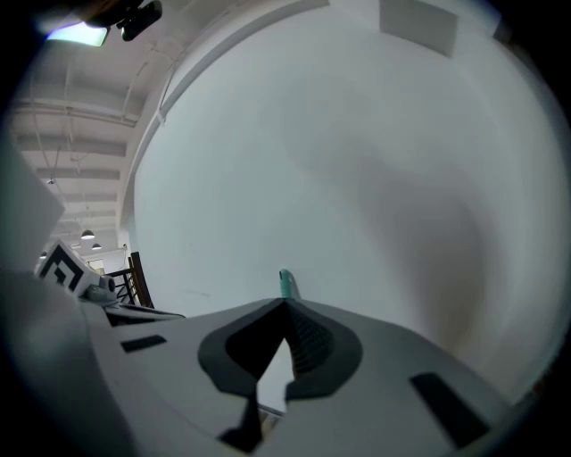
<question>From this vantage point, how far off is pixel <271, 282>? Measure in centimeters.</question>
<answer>32.2 cm.</answer>
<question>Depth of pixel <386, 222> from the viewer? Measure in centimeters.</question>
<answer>21.4 cm from the camera.</answer>
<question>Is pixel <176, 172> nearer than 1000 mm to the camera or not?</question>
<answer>Yes</answer>
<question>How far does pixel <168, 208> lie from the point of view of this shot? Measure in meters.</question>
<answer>Roughly 0.544 m.</answer>
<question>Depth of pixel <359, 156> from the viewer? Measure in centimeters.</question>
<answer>Looks like 22.3 cm.</answer>
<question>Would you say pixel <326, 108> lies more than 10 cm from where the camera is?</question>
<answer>Yes</answer>
